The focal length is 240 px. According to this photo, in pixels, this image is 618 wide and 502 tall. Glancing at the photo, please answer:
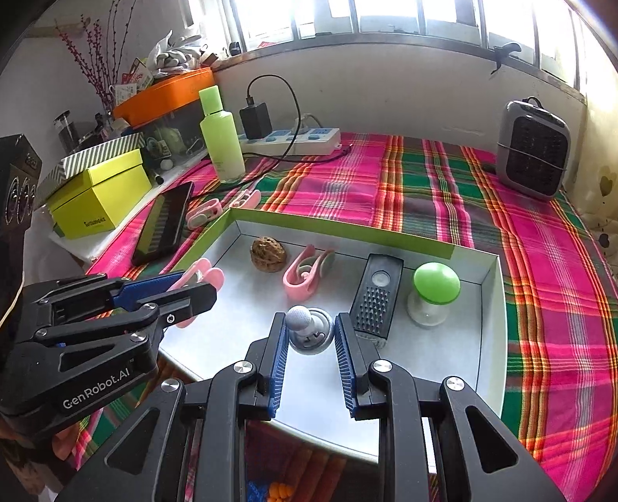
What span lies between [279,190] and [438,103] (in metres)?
0.397

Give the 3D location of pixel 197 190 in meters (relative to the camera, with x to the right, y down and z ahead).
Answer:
(-0.179, -0.099, 0.353)

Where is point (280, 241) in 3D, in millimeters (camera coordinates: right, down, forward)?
(-27, -9, 228)

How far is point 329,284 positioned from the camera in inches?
7.31

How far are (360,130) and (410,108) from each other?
130 mm

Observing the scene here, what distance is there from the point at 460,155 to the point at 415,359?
1.190 ft

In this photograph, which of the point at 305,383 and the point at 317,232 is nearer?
the point at 305,383

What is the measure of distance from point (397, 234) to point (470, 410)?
0.437 feet

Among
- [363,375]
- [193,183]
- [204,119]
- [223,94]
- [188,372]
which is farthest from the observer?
[223,94]

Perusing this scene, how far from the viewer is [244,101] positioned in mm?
524

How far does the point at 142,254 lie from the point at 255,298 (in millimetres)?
177

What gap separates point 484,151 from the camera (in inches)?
13.40

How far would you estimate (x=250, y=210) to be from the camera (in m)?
0.217

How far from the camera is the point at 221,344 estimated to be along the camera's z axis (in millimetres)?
162

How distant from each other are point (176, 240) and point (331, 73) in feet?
1.509

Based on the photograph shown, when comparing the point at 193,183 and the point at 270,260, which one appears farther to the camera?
the point at 193,183

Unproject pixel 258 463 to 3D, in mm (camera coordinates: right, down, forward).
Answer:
(-30, 126, 100)

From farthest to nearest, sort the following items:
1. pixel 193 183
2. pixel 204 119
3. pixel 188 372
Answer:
1. pixel 193 183
2. pixel 204 119
3. pixel 188 372

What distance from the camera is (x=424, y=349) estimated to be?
13.6cm

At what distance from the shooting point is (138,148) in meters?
0.390

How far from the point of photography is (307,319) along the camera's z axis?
0.106 meters

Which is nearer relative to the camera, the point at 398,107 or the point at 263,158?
the point at 263,158

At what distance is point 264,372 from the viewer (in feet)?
0.243
